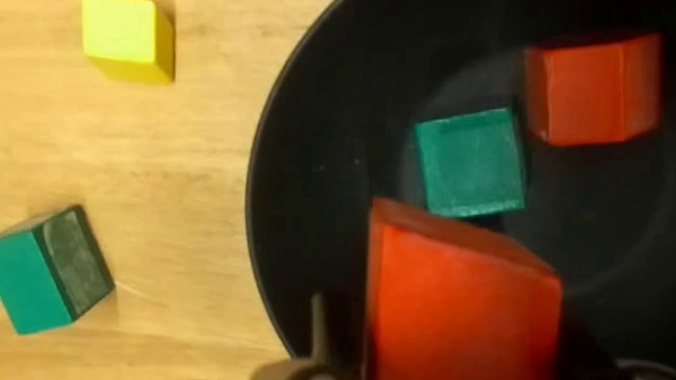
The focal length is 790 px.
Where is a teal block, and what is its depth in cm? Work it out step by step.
Position in the image: (471, 161)
Opposite edges: (419, 172), (524, 157)
Span in the image = √((524 − 419)² + (172 − 157)²) = 106 px
True span ≈ 3.3 cm
Depth = focal length × true span / span in the image = 790 × 3.3 / 106 = 24.6 cm
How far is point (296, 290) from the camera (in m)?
0.26
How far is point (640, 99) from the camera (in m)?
0.23
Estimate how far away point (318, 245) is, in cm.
27.2
